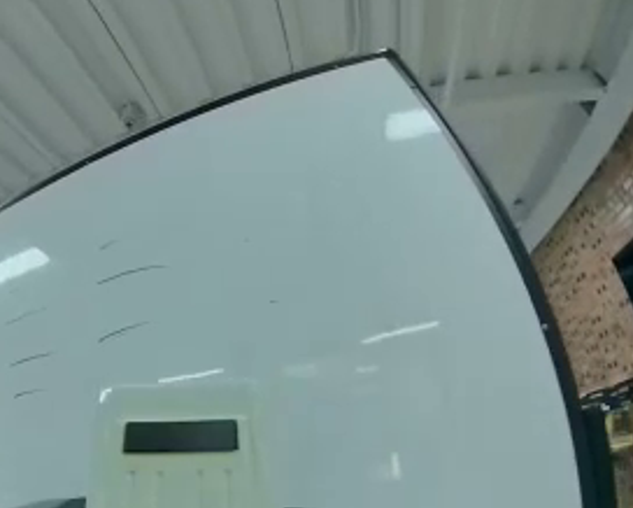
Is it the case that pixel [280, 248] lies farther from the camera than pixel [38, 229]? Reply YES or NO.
NO
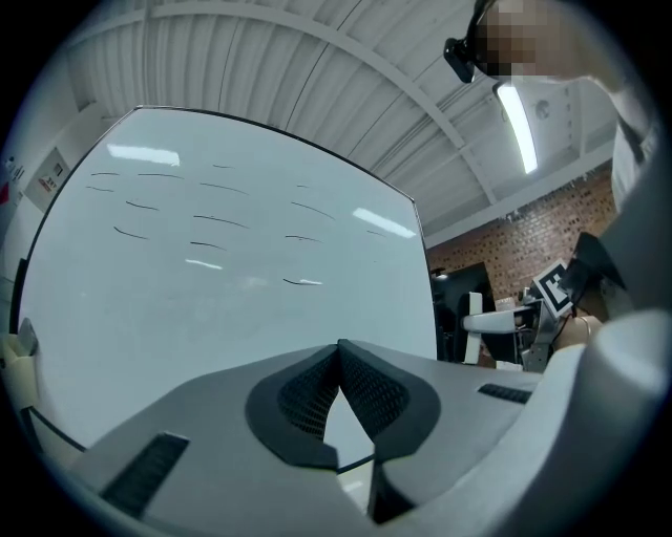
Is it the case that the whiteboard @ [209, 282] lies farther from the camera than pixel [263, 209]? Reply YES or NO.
NO
